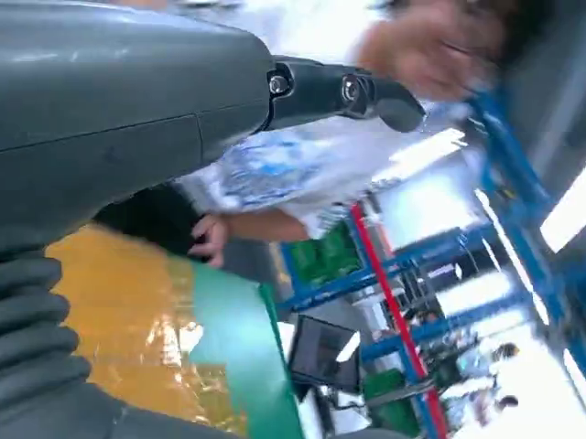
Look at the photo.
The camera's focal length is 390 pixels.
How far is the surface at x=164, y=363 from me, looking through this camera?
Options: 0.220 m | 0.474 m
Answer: 0.474 m
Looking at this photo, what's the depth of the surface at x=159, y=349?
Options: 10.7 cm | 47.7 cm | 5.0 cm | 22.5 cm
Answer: 47.7 cm
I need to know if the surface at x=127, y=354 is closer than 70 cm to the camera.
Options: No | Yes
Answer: Yes
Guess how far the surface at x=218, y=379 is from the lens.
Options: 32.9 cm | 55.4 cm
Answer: 55.4 cm
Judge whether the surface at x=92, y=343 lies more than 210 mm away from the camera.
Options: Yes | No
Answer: Yes
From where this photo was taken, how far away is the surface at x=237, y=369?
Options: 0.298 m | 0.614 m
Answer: 0.614 m
